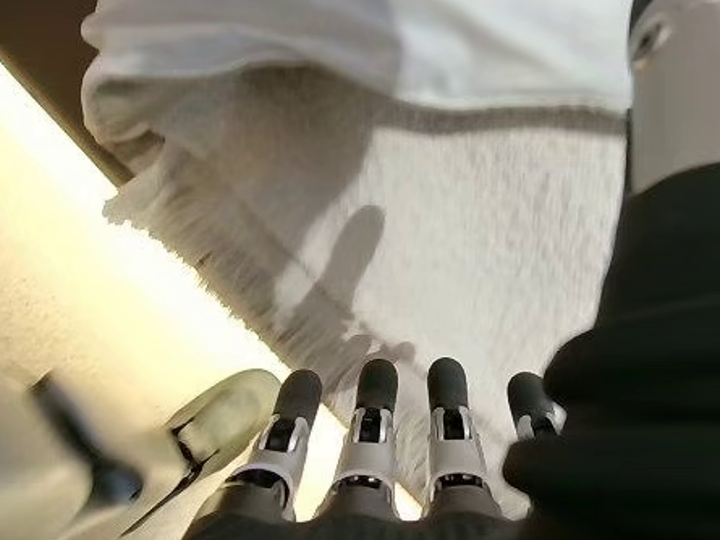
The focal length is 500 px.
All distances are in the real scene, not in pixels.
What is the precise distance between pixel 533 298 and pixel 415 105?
10.3cm

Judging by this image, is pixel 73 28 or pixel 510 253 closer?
pixel 510 253

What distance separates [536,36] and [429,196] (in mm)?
80

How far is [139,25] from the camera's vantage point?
239 mm

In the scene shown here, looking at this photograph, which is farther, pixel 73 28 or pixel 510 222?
pixel 73 28

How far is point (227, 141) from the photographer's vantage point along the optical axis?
0.854 ft

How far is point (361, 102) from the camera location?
232mm

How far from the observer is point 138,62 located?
0.25m

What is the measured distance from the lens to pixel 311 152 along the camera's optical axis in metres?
0.25

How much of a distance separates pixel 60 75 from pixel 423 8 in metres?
0.24

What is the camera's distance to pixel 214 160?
267 mm

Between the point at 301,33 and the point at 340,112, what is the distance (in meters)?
0.04

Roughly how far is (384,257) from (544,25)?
12.1 centimetres

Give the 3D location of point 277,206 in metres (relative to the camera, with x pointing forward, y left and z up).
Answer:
(0.258, 0.041, 0.032)

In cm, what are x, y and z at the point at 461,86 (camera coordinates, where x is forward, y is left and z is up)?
(21.4, -4.5, 8.0)

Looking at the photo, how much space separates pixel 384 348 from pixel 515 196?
9.8 cm

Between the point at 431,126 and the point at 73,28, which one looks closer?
the point at 431,126

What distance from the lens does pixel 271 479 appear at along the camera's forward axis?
4.61 inches

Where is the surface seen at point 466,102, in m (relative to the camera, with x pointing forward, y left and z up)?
(0.217, -0.048, 0.074)

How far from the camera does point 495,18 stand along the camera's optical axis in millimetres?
193

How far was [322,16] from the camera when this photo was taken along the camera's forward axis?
0.697 feet
